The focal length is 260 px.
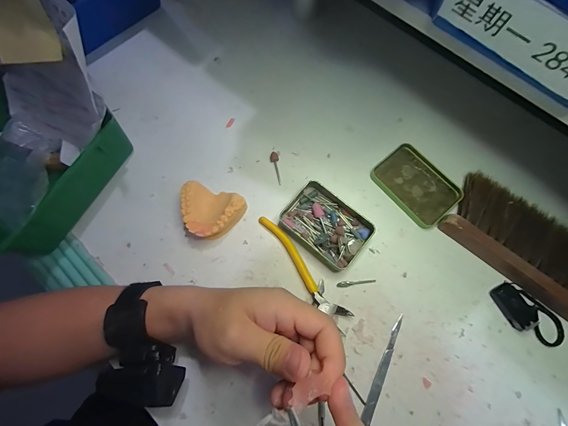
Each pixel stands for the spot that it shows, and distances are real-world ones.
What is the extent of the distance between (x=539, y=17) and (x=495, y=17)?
25 mm

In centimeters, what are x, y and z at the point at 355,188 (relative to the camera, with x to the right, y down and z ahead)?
(9.0, -3.1, 32.7)

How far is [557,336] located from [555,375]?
40 millimetres

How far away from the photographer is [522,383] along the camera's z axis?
0.900ft

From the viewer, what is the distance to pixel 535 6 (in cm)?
16.8

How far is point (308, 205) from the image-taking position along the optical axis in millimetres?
319

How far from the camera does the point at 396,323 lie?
28.7 cm

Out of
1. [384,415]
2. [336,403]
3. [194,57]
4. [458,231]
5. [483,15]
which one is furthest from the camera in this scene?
[194,57]

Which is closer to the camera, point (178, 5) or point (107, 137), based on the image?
point (107, 137)

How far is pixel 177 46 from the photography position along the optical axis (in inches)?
15.29

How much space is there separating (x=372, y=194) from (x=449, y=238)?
0.341 feet

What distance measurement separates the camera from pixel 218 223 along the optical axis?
0.29m

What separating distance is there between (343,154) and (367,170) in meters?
0.04

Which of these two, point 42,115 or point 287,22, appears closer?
point 42,115

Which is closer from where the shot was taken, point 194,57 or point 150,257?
point 150,257

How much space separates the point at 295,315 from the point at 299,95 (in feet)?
1.02

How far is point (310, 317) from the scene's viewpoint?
0.603ft

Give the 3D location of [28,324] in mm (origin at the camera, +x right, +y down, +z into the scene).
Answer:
(-218, 95, 223)

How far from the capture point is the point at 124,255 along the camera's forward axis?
1.004 feet

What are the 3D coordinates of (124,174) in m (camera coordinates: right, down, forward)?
(-0.204, -0.049, 0.335)

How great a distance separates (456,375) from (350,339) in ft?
0.38

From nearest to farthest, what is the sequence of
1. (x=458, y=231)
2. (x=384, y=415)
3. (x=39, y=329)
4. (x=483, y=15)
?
(x=483, y=15) → (x=39, y=329) → (x=384, y=415) → (x=458, y=231)

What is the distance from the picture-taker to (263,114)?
360 millimetres
